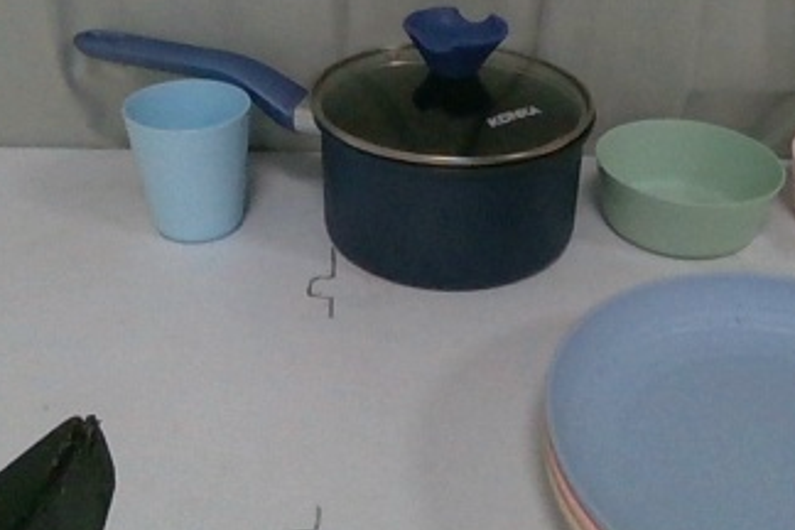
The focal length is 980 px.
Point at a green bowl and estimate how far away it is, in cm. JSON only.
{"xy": [690, 168], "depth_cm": 67.4}
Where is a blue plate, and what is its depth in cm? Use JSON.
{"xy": [734, 415], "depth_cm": 46.7}
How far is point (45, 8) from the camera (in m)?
0.635
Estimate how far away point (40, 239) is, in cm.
61.3
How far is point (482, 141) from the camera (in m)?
0.537
